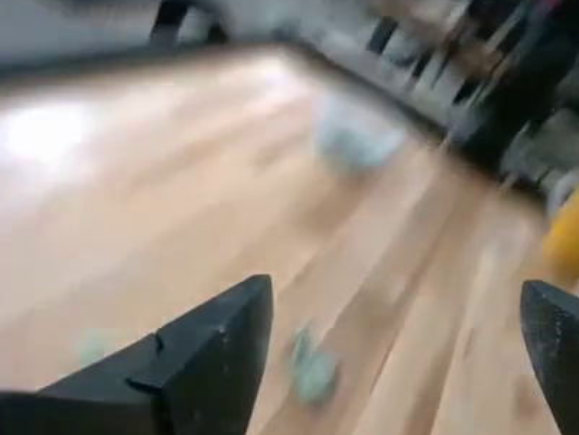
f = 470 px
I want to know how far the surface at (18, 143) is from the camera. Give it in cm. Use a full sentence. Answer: The surface at (18, 143) lies at roughly 35.9 cm from the camera.
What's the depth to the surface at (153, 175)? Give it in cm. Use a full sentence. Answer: Along the camera's viewing axis, the surface at (153, 175) is 38.6 cm out.
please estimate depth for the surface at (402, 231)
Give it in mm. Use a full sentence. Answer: The range from the camera to the surface at (402, 231) is 451 mm.
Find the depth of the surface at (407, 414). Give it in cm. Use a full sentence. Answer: The surface at (407, 414) lies at roughly 28.4 cm from the camera.
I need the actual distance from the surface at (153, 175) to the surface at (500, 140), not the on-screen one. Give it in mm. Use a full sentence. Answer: Taking depth into account, the surface at (153, 175) and the surface at (500, 140) are 495 mm apart.
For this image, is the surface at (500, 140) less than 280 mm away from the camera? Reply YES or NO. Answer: NO
